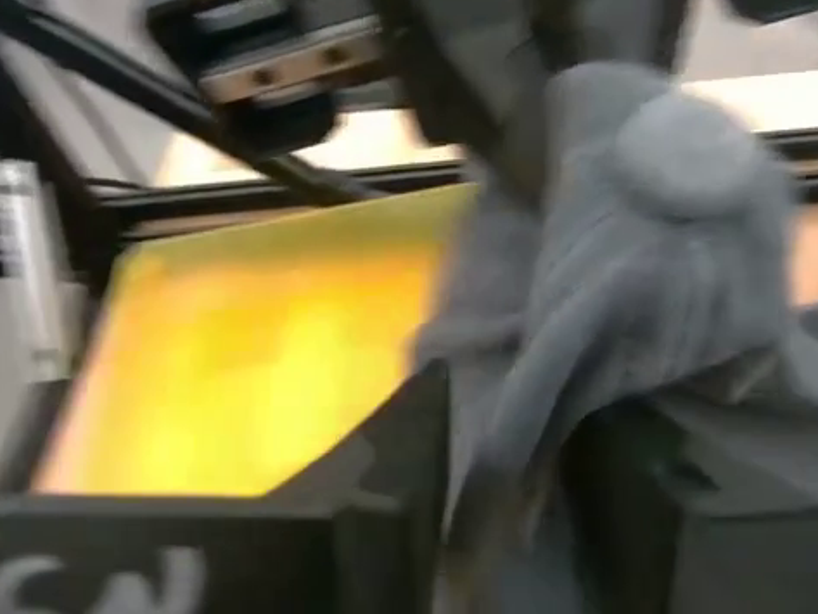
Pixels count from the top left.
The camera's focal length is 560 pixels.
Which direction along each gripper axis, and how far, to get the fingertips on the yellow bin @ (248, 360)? Left 15.1 centimetres / down 12.2 centimetres / forward 26.2 centimetres
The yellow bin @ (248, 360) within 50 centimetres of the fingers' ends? Yes
